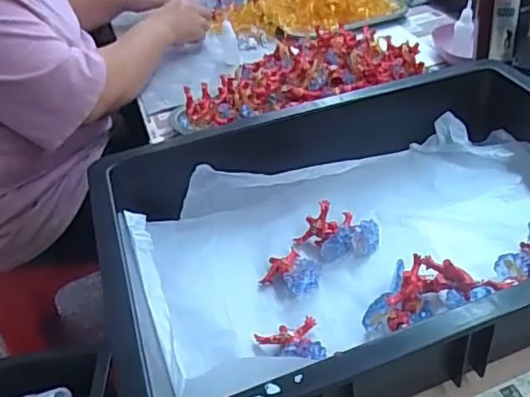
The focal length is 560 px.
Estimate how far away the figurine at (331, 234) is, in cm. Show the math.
Opposite edges: (306, 218), (376, 249)
Physical size ≈ 7.4 cm
Size in pixels = √((376 − 306)² + (249 − 218)²) = 77 px
Distance from the camera = focal length × physical size / size in pixels = 560 × 7.4 / 77 = 53.8 cm
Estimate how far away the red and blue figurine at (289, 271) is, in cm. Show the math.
Opposite edges: (268, 262), (320, 276)
Physical size ≈ 4.8 cm
Size in pixels = √((320 − 268)² + (276 − 262)²) = 54 px
Distance from the camera = focal length × physical size / size in pixels = 560 × 4.8 / 54 = 49.8 cm
